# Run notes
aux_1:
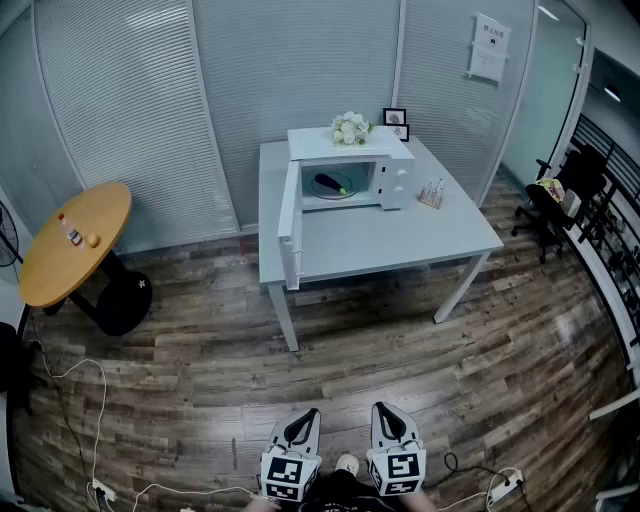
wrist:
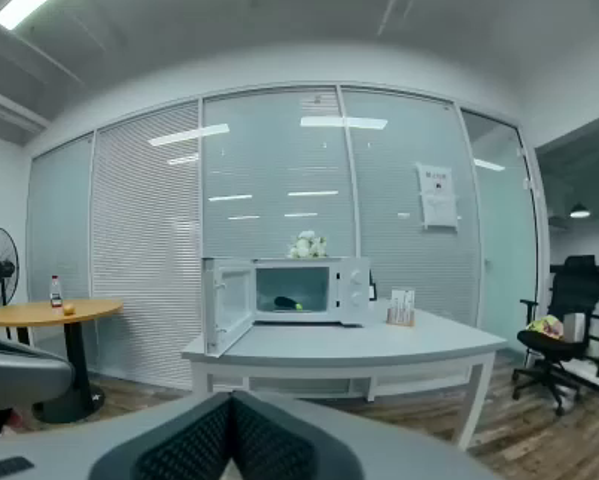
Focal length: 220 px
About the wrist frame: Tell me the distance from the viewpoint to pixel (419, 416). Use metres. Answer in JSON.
{"value_m": 1.22}

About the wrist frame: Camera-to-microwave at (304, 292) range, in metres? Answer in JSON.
{"value_m": 1.04}

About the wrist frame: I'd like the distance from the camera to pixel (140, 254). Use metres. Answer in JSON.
{"value_m": 1.45}

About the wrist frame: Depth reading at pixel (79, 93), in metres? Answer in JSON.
{"value_m": 1.56}

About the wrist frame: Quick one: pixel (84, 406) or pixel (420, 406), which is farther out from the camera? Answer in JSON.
{"value": "pixel (420, 406)"}

